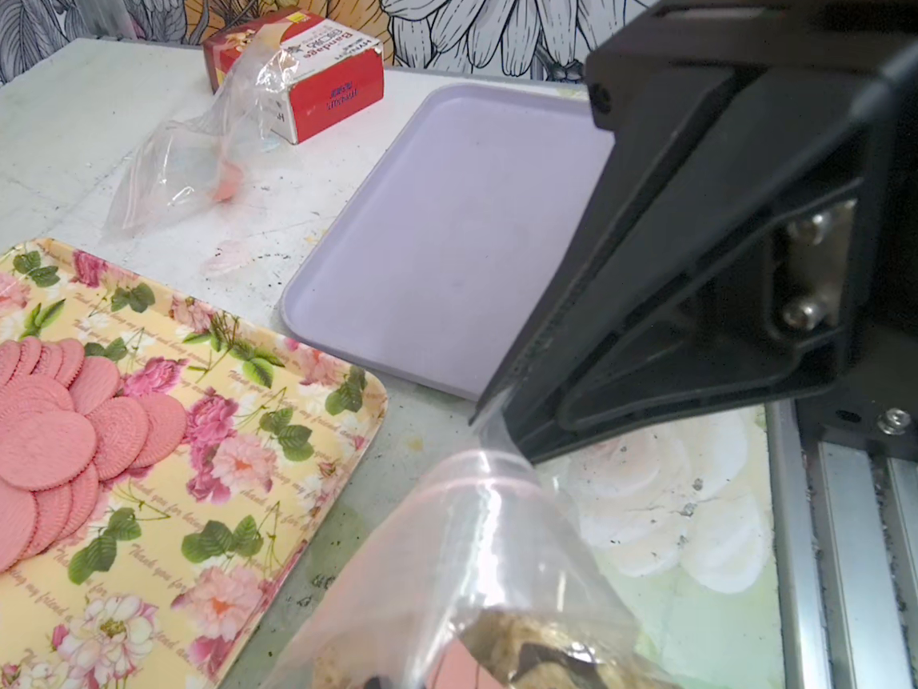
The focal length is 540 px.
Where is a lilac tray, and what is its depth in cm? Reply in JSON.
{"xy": [417, 288], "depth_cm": 34.4}
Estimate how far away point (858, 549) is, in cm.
23.6
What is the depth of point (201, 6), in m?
0.648
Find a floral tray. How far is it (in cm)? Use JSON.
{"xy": [59, 665], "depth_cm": 22.5}
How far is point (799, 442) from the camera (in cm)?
26.8
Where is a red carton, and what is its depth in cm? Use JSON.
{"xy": [337, 58], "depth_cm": 45.2}
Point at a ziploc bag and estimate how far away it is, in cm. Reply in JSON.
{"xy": [182, 174], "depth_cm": 44.1}
